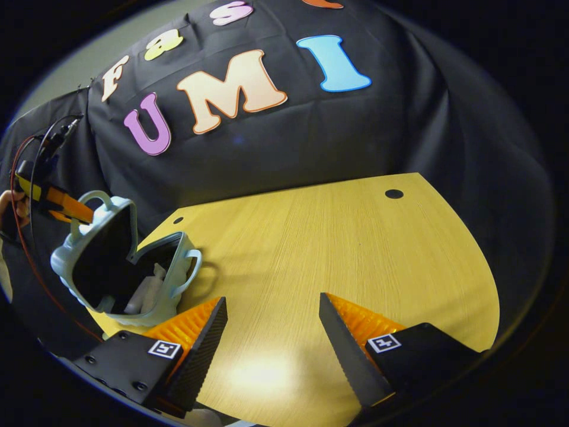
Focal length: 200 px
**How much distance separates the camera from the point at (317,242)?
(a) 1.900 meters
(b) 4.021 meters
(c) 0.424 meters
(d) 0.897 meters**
c

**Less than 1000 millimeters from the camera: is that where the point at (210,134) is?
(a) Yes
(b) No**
a

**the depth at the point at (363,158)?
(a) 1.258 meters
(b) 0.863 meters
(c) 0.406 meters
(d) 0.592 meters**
d

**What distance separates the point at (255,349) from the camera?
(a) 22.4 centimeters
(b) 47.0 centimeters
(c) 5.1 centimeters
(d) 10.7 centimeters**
a

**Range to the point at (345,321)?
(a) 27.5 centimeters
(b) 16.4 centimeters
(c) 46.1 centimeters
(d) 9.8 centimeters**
d

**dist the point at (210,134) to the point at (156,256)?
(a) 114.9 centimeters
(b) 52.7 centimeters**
b

